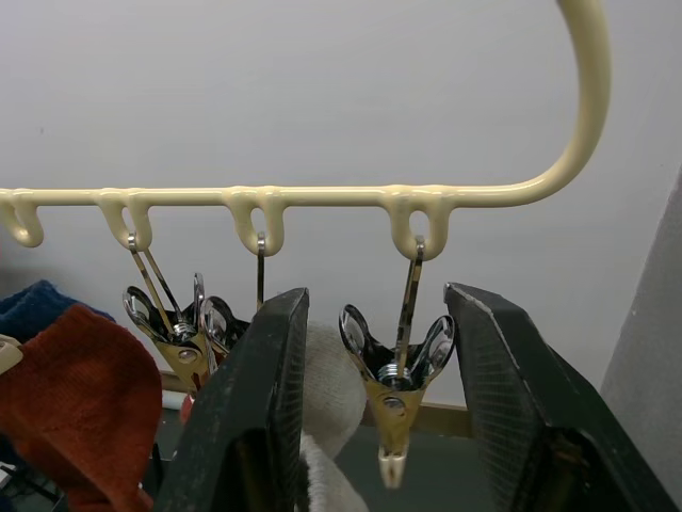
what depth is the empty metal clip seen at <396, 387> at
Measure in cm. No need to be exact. Roughly 13 centimeters.
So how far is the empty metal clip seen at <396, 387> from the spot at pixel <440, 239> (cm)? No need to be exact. Roughly 5 centimeters.
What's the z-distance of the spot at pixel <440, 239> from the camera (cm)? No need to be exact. Roughly 14 centimeters.
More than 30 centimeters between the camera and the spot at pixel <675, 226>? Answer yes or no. Yes.
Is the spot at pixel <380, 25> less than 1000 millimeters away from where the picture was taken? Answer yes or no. Yes.
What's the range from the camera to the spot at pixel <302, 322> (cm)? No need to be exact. Roughly 9 centimeters.
